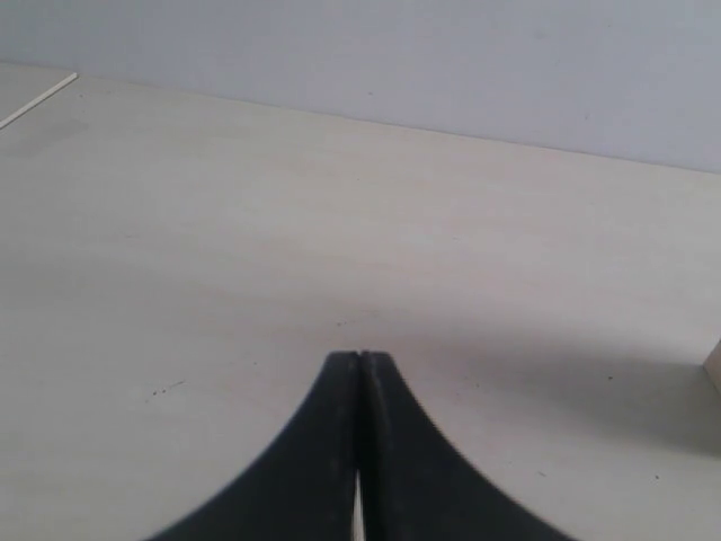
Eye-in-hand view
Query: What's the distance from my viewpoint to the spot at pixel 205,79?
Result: Maybe 0.661 m.
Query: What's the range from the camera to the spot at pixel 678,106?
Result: That's 0.635 m.
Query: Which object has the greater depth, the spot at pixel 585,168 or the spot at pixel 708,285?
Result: The more distant is the spot at pixel 585,168.
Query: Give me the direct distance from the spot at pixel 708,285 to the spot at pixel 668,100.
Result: Just about 0.260 m.
